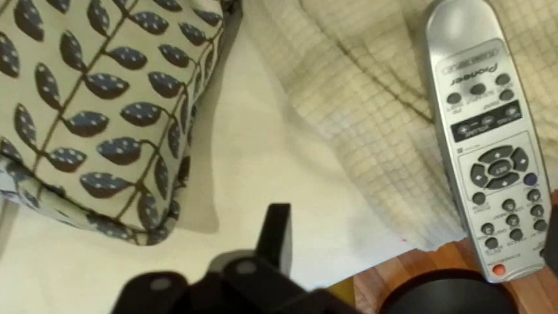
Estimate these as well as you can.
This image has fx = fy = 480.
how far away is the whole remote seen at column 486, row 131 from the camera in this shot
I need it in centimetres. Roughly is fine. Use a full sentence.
From the lens, the whole remote seen at column 486, row 131 is about 23 centimetres away.

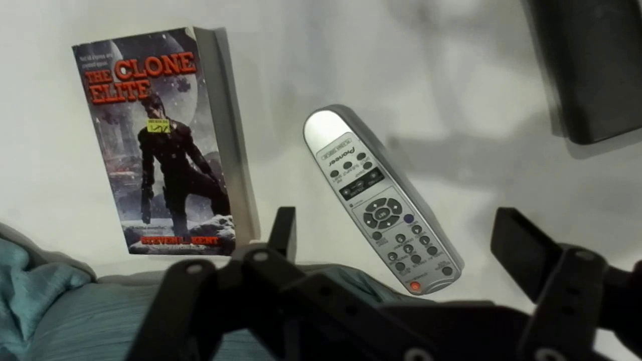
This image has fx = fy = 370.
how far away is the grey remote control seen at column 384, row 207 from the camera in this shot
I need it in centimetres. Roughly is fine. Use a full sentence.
From the lens, the grey remote control seen at column 384, row 207 is about 27 centimetres away.

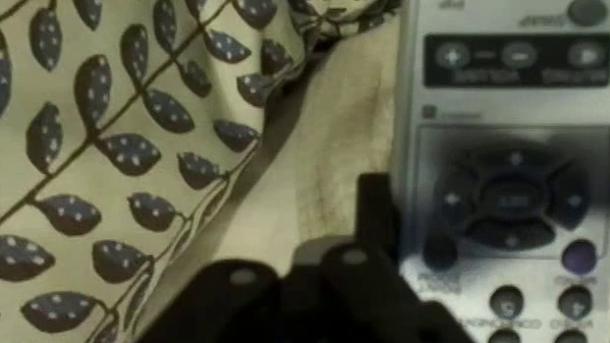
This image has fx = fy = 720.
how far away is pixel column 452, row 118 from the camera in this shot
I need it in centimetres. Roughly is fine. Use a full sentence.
From the lens, pixel column 452, row 118 is about 14 centimetres away.

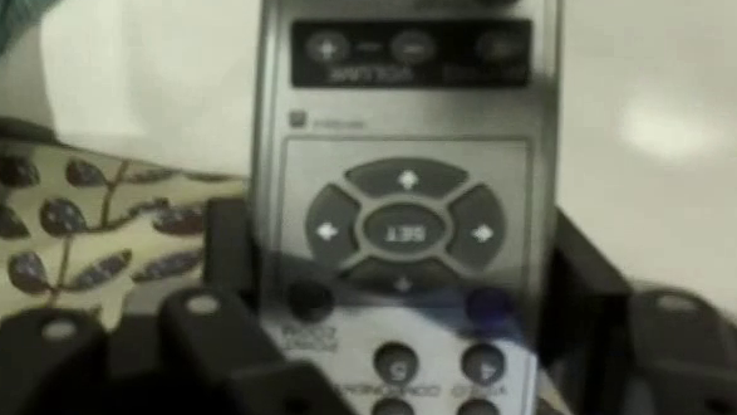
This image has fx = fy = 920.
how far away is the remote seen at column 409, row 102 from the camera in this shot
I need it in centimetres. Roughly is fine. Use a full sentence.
From the lens, the remote seen at column 409, row 102 is about 14 centimetres away.

